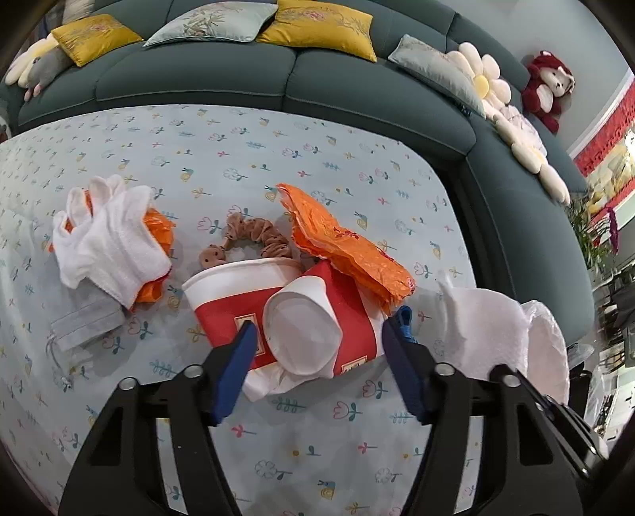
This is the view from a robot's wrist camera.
Ranking the point at column 176, row 77 and the point at column 267, row 170 by distance from the camera, which comes out farther?
A. the point at column 267, row 170
B. the point at column 176, row 77
Answer: B.
Does the point at column 188, row 227 appear deeper in the image than the point at column 180, row 120?
A. No
B. Yes
Answer: A.
Estimate how far from the lens the point at column 354, row 431 is.
A. 15.5 centimetres
B. 24.2 centimetres
Answer: A.
